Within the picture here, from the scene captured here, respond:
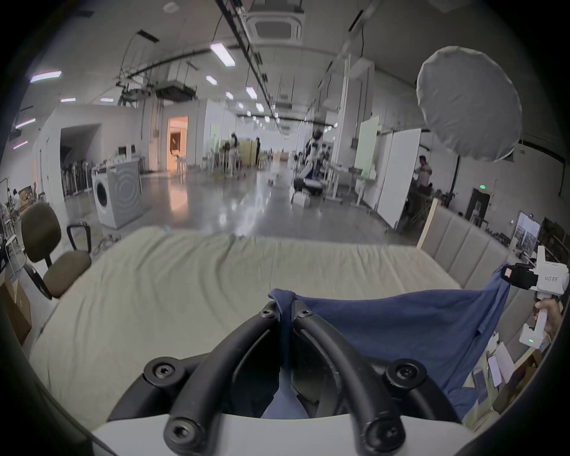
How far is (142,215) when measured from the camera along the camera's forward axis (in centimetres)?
198.7

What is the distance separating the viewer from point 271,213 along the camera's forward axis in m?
2.715

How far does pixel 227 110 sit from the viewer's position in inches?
237.02

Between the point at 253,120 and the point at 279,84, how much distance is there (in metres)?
2.061

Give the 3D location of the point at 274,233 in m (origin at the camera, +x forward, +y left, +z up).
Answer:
(2.094, 0.138, -0.056)

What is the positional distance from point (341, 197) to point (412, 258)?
11.779 feet

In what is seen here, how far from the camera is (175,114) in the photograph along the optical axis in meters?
4.949

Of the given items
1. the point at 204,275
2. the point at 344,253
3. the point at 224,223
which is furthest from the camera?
the point at 224,223

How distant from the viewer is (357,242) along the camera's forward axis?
6.763 ft

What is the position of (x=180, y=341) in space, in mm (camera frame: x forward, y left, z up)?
(341, 292, -315)

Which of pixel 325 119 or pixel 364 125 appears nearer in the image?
pixel 364 125

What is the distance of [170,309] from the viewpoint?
42.4cm

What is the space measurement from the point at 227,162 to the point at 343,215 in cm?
451.2

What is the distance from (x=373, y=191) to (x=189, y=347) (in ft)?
13.462

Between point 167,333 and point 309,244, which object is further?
point 309,244

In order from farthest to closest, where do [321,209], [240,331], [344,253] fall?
[321,209] > [344,253] > [240,331]

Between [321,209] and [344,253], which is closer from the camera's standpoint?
[344,253]

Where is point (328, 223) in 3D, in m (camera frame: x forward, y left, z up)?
(2.579, -0.676, 0.078)

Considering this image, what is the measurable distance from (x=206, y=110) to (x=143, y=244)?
6.855 m

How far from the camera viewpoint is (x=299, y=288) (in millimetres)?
616

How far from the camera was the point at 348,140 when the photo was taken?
194.88 inches

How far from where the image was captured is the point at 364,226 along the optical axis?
266.1 centimetres

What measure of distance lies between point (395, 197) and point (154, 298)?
331.2 centimetres
